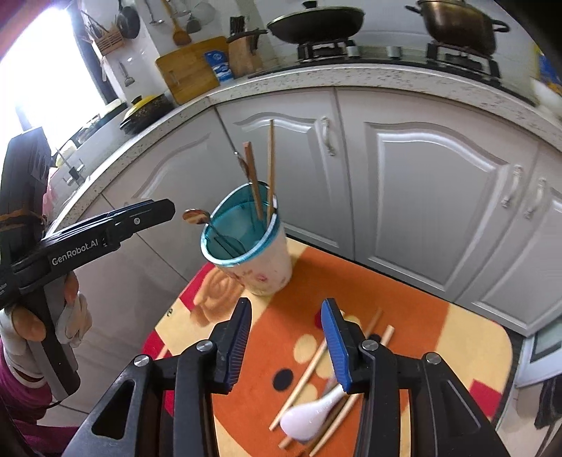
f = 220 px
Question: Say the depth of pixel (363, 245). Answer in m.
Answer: 0.741 metres

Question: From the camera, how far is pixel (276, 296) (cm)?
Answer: 34.6 centimetres

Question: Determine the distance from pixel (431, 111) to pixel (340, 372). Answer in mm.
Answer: 435 millimetres

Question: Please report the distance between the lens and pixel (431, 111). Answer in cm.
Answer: 26.6 centimetres

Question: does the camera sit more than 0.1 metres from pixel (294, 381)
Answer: yep

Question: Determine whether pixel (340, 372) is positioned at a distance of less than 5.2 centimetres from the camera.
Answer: nope

